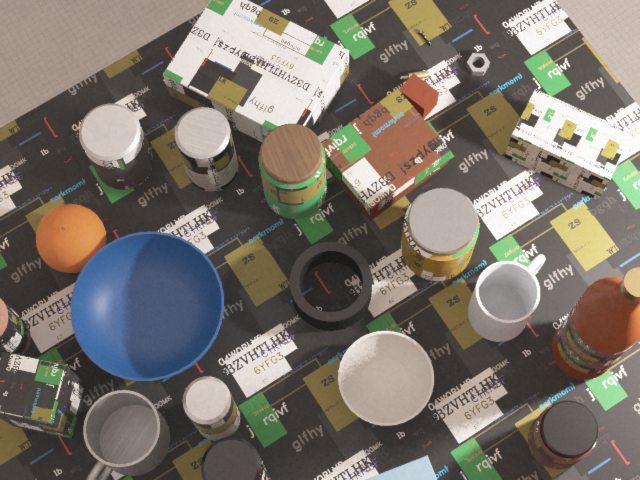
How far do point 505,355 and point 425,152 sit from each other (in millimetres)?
266

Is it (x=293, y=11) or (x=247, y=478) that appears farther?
(x=293, y=11)

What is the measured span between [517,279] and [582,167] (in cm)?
15.7

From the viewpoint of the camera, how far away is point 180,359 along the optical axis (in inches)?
58.52

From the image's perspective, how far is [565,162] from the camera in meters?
1.500

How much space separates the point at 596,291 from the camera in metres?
1.305

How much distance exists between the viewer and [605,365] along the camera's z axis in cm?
141.2

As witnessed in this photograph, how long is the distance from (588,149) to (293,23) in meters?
0.400

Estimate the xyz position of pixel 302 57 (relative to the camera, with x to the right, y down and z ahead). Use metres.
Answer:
(-0.022, -0.229, 1.553)

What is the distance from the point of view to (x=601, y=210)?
1.552 metres

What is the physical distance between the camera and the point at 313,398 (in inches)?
58.59

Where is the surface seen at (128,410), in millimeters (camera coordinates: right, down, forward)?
(-229, 204, 1484)

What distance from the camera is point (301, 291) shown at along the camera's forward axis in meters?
1.528

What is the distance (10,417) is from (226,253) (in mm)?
331

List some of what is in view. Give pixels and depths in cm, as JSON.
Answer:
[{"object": "bowl", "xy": [386, 378], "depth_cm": 149.0}, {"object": "jar", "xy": [293, 171], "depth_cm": 143.1}]

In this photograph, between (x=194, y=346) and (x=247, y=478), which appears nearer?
(x=247, y=478)

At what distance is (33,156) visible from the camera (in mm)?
1589
